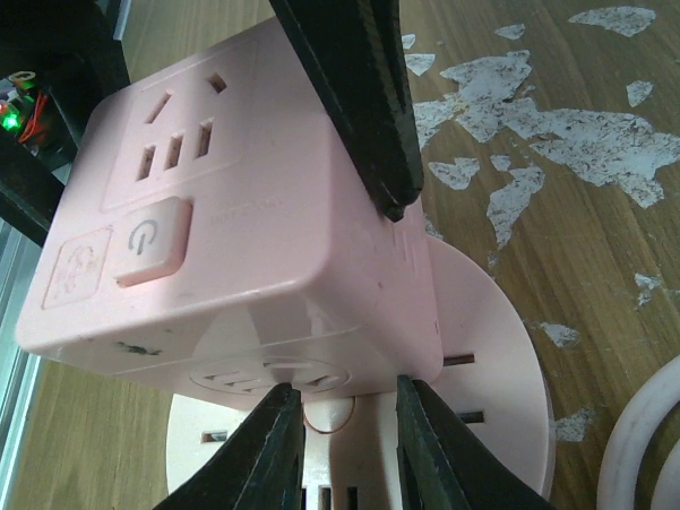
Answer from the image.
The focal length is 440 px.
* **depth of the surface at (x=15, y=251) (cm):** 26.2
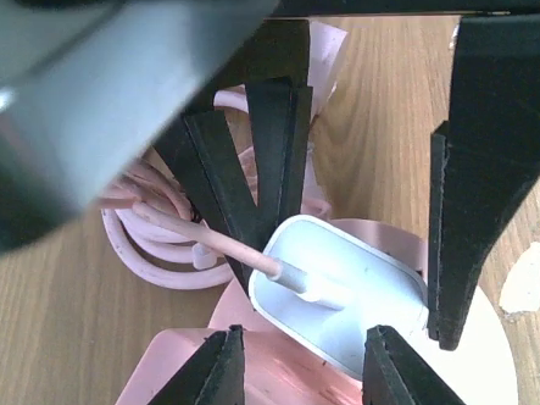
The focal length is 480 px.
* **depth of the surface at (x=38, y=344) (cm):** 22.2
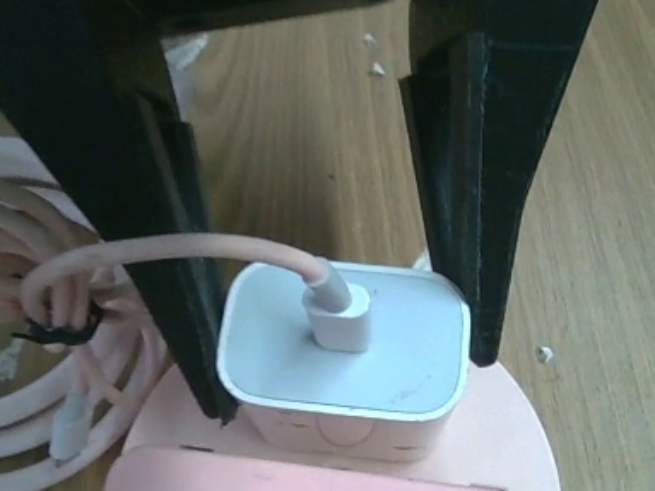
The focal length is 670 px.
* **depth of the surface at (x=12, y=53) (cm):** 9.1
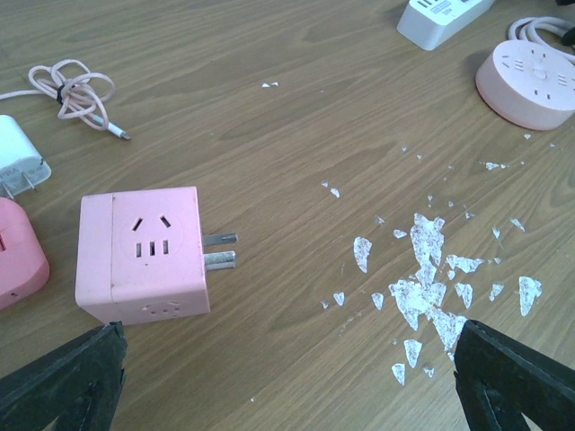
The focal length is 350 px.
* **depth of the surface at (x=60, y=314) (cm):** 20.7
